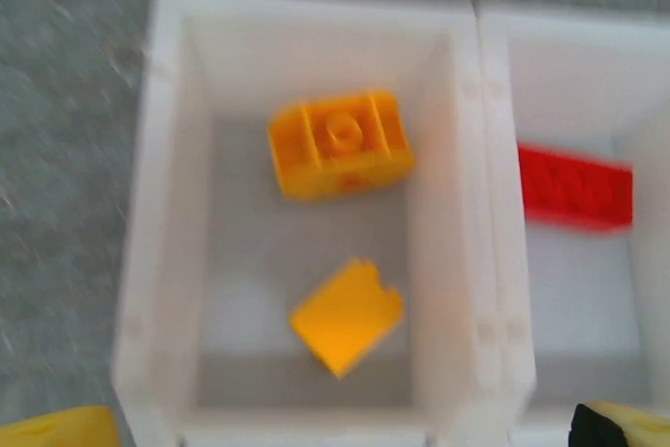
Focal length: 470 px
Prompt: Exchanging the block at pixel 351,313 with the red lego at pixel 577,190, does the block at pixel 351,313 travel toward the image's right or left side?
[A] right
[B] left
Response: [A] right

Prompt: Scanning the photo from the right edge inward, does the block at pixel 351,313 show up earlier than the red lego at pixel 577,190?
[A] no
[B] yes
Response: [A] no

Prompt: A curtain is raised over the photo from its bottom edge. Which of the red lego at pixel 577,190 or the block at pixel 351,313 gets covered first?
[A] the red lego
[B] the block
Response: [B] the block

